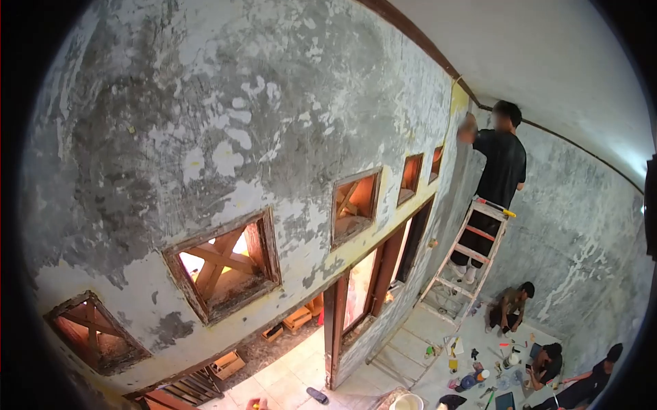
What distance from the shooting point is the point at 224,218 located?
28.2 centimetres

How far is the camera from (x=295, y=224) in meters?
0.410

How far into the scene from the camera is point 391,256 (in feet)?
3.702

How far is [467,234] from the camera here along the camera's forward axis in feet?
5.660

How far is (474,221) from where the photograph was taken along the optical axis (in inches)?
60.94

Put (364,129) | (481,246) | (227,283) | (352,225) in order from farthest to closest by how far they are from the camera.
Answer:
(481,246)
(352,225)
(364,129)
(227,283)

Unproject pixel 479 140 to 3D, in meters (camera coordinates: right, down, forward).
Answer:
(1.005, -0.481, 1.222)

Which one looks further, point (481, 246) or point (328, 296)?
point (481, 246)

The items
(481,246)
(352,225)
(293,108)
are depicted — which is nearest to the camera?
(293,108)

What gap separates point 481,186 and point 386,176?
122.6 cm

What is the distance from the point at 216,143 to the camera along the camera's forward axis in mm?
231

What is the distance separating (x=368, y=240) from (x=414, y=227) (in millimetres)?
791

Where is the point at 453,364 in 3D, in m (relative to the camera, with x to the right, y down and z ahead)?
(1.464, 2.040, 1.840)

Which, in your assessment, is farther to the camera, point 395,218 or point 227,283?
point 395,218

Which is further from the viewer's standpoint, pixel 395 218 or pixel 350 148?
pixel 395 218

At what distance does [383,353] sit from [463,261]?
1460 mm

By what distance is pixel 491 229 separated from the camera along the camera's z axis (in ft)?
4.846

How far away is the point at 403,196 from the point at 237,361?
2.560 m

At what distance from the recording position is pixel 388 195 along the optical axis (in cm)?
70.2

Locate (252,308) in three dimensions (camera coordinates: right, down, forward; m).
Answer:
(-0.193, 0.226, 0.396)

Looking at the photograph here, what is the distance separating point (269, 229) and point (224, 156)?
163 mm

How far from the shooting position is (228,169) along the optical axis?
26.1 centimetres

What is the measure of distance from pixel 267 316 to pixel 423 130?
835 millimetres
